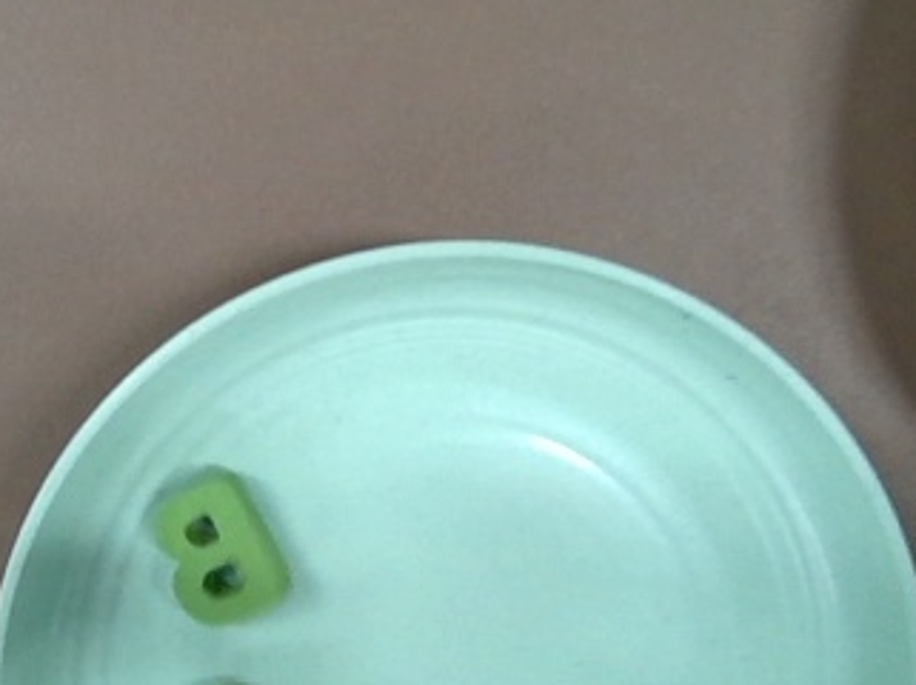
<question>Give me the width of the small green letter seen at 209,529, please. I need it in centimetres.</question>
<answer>2.3cm or so.</answer>
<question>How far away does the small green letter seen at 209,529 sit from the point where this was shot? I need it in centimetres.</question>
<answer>I'd say 24.4cm.</answer>
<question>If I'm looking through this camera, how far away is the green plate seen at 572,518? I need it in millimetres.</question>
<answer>It's about 248mm away.</answer>
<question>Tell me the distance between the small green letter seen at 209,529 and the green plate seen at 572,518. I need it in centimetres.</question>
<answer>Somewhere around 8.1cm.</answer>
